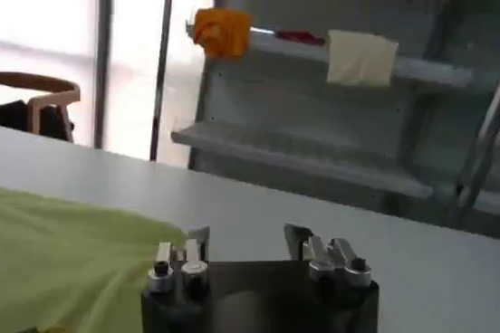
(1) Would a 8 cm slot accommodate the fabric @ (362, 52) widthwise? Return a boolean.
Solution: False
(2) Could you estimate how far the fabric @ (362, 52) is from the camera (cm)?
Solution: 90.4
